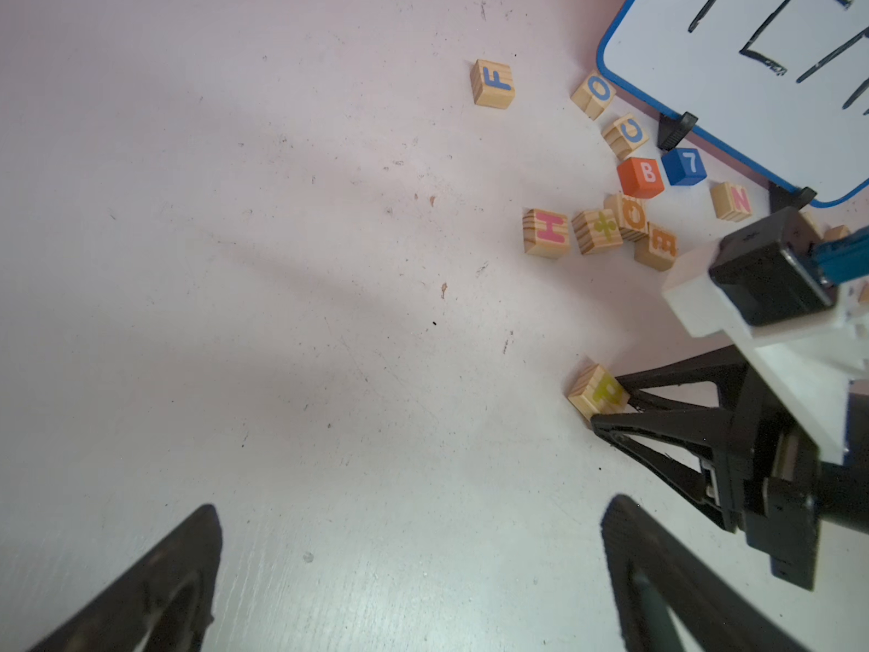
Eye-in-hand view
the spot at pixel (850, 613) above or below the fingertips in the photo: below
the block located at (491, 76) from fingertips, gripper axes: right 0.076 m, up 0.117 m and forward 0.278 m
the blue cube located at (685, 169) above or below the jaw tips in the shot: above
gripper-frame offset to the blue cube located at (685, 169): right 0.263 m, up 0.050 m and forward 0.291 m
